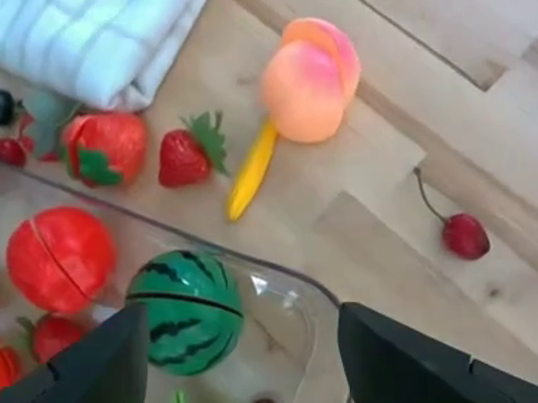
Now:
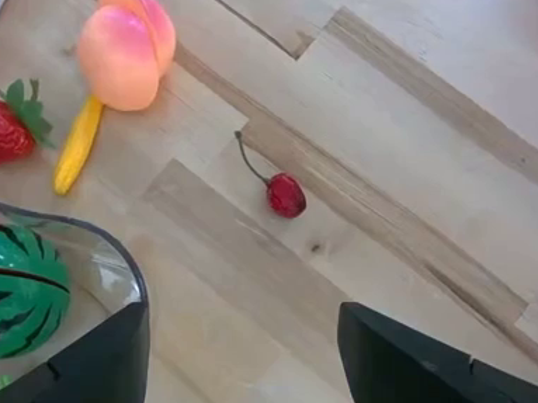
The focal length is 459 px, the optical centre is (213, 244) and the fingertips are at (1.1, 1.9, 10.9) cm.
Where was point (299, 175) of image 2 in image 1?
[481, 215]
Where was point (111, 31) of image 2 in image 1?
[299, 68]
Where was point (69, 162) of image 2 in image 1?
[243, 190]
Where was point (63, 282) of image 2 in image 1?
[240, 309]
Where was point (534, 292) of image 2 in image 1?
out of view
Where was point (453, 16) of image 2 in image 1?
out of view
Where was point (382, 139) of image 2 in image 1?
out of view
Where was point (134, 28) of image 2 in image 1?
[323, 66]
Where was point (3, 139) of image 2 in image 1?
[187, 168]
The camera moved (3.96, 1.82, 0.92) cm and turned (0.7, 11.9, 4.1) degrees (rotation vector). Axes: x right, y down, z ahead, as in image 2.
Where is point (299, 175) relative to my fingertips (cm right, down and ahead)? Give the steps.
Match in image 1: (481, 215)
Lens distortion: small
With the camera's turn undone = (481, 215) rotated by (-0.7, -11.9, -4.1) degrees = (363, 209)
Disparity in x = 363 - 299 = 64 px
Pixels from centre = 363 - 213 = 150 px
Depth = (focal length × move right - pixels from centre × move ahead) / disparity = (459 × 3.96 - 150 × 0.92) / 64 = (1817.64 - 138) / 64 = 1679.64 / 64 = 26.2 cm
Right of the camera = (x - centre x) × depth / focal length = (299 - 213) × 26.2 / 459 = 4.9 cm
Down from the camera = (y - centre y) × depth / focal length = (175 - 244) × 26.2 / 459 = -3.9 cm
From the fingertips = (right, down, depth) - fingertips = (4.9, -3.9, 26.2) - (1.1, 1.9, 10.9) = (3.8, -5.8, 15.3) cm
Would the fingertips close on that exact spot? no
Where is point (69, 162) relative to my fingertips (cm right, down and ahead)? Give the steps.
Match in image 1: (243, 190)
Lens distortion: small
With the camera's turn undone = (243, 190) rotated by (-0.7, -11.9, -4.1) degrees = (143, 197)
Disparity in x = 143 - 69 = 74 px
Pixels from centre = 143 - 213 = -70 px
Depth = (focal length × move right - pixels from centre × move ahead) / disparity = (459 × 3.96 - (-70) × 0.92) / 74 = (1817.64 - (-64.4)) / 74 = 1882.04 / 74 = 25.4 cm
Right of the camera = (x - centre x) × depth / focal length = (69 - 213) × 25.4 / 459 = -8.0 cm
Down from the camera = (y - centre y) × depth / focal length = (162 - 244) × 25.4 / 459 = -4.5 cm
From the fingertips = (right, down, depth) - fingertips = (-8.0, -4.5, 25.4) - (1.1, 1.9, 10.9) = (-9.1, -6.4, 14.5) cm
Would the fingertips close on that exact spot? no
